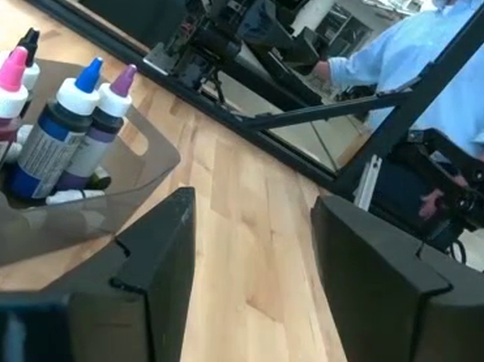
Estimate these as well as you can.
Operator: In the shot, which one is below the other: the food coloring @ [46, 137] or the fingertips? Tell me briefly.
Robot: In the shot, the fingertips are below the food coloring @ [46, 137].
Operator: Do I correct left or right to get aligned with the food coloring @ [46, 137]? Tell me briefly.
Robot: My answer: left.
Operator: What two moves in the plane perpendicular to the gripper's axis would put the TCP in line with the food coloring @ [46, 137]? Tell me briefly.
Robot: Go 11.7 cm to the left and 3.5 cm down.
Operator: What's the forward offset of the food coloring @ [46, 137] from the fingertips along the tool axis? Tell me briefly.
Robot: Approximately 14.6 cm.
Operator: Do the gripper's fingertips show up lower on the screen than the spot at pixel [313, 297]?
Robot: No.
